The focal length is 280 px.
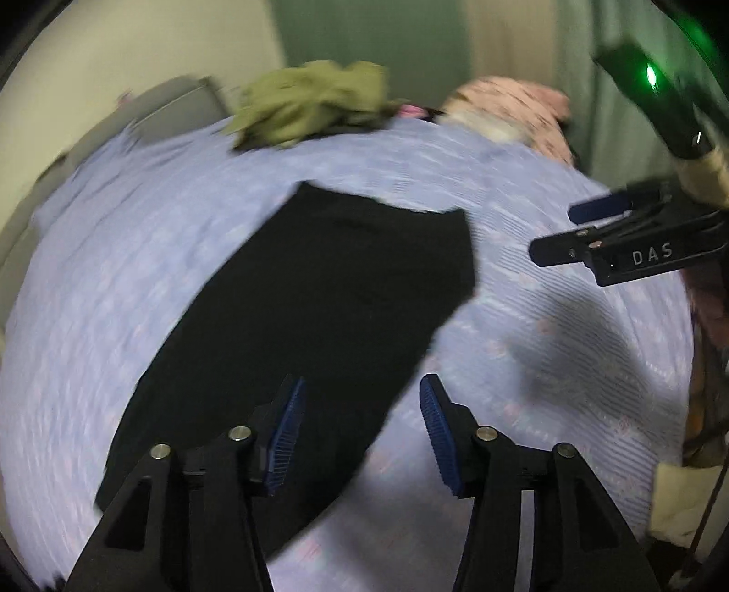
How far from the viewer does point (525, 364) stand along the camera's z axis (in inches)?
8.91

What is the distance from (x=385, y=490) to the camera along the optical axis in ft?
0.580

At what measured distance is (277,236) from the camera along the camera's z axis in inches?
13.91

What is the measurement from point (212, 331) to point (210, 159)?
0.673 metres

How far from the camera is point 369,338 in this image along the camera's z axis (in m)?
0.252

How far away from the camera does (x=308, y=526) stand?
16.0cm

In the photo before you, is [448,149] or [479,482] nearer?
[479,482]

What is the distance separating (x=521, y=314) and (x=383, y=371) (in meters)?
0.157

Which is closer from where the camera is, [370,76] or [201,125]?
[370,76]

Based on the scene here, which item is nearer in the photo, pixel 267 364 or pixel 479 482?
pixel 479 482

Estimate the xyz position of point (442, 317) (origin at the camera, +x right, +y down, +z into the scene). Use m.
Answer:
(0.074, 0.020, 0.261)

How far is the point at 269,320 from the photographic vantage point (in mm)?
275

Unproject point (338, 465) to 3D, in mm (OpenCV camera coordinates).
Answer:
(-20, 129, 187)

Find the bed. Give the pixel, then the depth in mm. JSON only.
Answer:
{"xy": [571, 327], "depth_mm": 241}

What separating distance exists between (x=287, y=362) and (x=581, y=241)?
0.785 ft

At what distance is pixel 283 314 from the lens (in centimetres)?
27.7

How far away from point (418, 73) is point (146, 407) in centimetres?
159.9

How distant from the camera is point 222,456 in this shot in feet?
0.188
